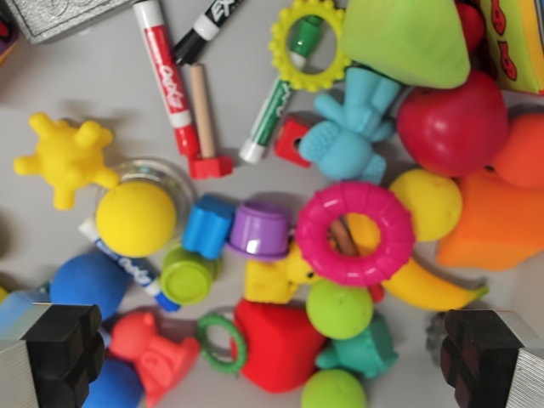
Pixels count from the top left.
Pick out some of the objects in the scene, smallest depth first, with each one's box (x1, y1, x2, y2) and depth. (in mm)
- red toy apple: [397, 71, 508, 177], 311 mm
- red toy apple: [456, 3, 485, 53], 313 mm
- red marker: [133, 0, 200, 159], 319 mm
- yellow spiky toy: [14, 113, 120, 210], 326 mm
- green marker: [239, 16, 322, 164], 327 mm
- yellow spiky toy: [269, 0, 351, 92], 334 mm
- light blue plush toy: [299, 67, 401, 184], 336 mm
- pink ring toy: [296, 182, 416, 287], 340 mm
- yellow ball: [96, 181, 176, 258], 342 mm
- yellow ball: [389, 169, 462, 241], 345 mm
- toy hammer: [189, 65, 233, 179], 355 mm
- purple plastic cup: [227, 201, 291, 262], 356 mm
- yellow banana toy: [347, 213, 489, 311], 400 mm
- red animal toy: [110, 312, 200, 408], 414 mm
- green ring: [196, 314, 248, 373], 428 mm

